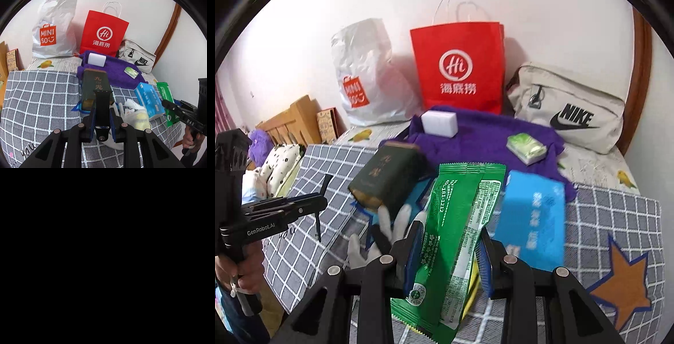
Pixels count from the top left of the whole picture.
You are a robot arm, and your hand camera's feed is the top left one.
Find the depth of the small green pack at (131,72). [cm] About 40.5cm
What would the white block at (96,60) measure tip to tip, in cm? About 8.1cm
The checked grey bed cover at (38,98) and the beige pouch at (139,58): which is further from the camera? The beige pouch
